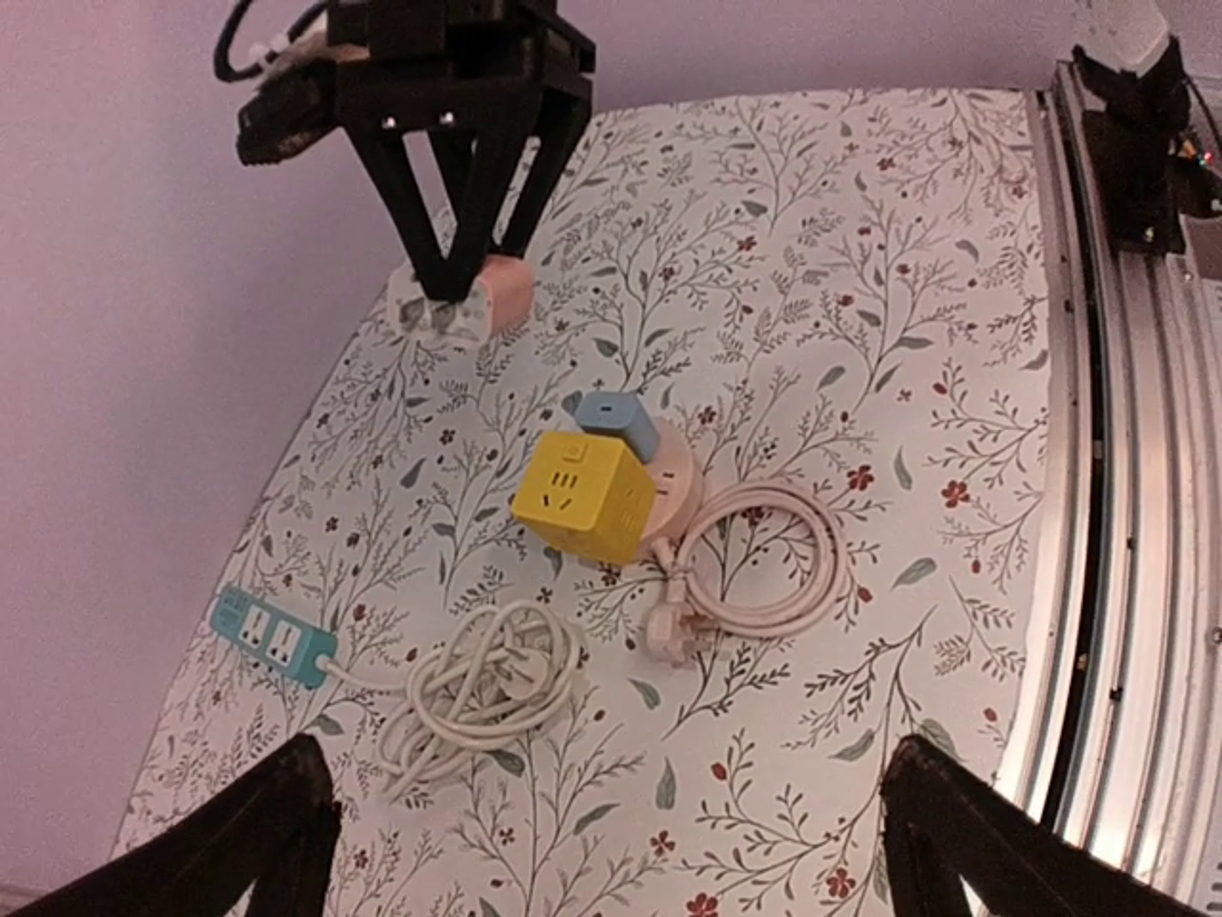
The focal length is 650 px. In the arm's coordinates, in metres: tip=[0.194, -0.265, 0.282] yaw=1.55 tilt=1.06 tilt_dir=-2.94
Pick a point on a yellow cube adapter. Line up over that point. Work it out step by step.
Yellow cube adapter: pixel (587, 491)
Going straight down, the gripper lands at: (795, 809)
Gap right in the image ≈ -0.090 m
Gap up in the image ≈ 0.175 m
Image right, in the arm's axes = (cos(yaw), sin(yaw)) = (cos(1.55), sin(1.55)) = (0.021, 1.000)
Image up, in the arm's axes = (-sin(yaw), cos(yaw)) = (-1.000, 0.021)
Move = gap right · image right + gap up · image up = -0.090 · (0.021, 1.000) + 0.175 · (-1.000, 0.021) = (-0.177, -0.086) m
Target = tip + move = (0.194, -0.265) + (-0.177, -0.086) = (0.017, -0.351) m
Distance to move = √((-0.177)² + (-0.086)²) = 0.197 m
Lined up already (within 0.02 m)? 0.197 ≥ 0.02, so no
